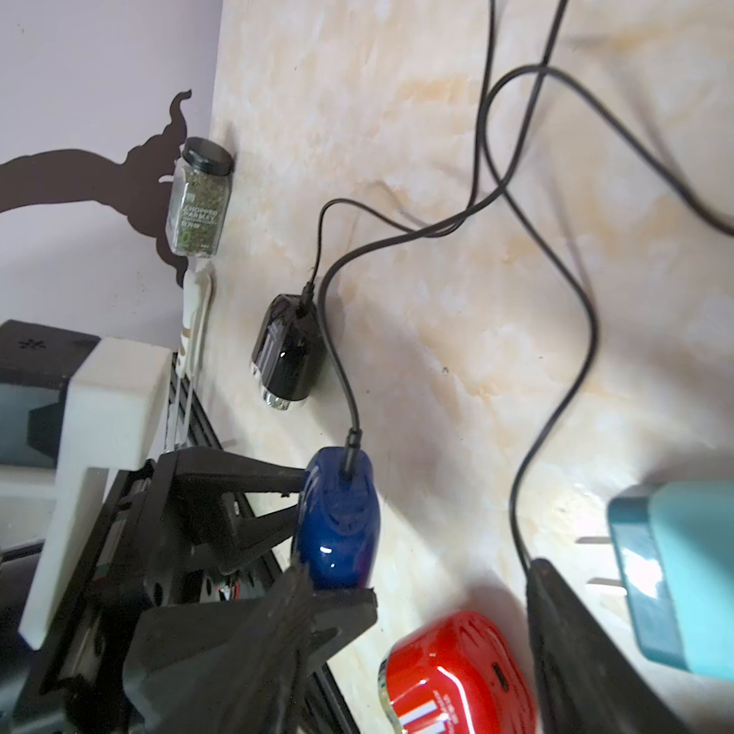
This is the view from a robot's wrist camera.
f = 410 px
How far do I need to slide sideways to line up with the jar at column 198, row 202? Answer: Roughly 0.221 meters left.
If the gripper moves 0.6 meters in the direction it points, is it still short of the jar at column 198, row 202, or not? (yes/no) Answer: no
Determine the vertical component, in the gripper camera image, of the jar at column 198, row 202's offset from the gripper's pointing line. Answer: Estimate: 0.030 meters up.
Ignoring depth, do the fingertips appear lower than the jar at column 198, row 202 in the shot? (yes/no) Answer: Yes.
